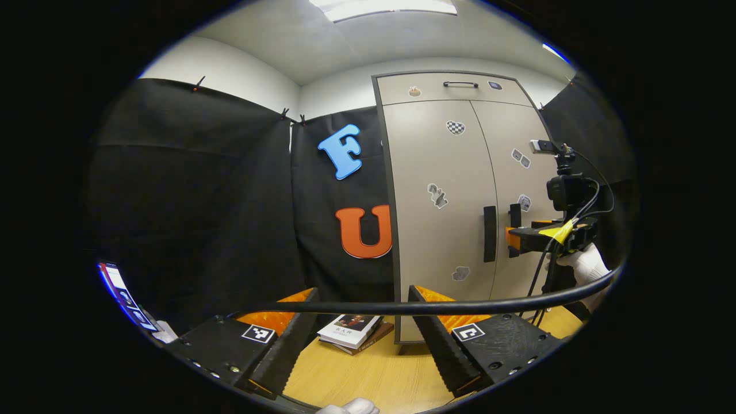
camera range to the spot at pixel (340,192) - 100.6 centimeters
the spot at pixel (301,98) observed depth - 149.7 centimeters
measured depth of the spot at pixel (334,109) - 140.8 centimeters
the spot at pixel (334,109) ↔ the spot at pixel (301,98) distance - 49.4 centimeters
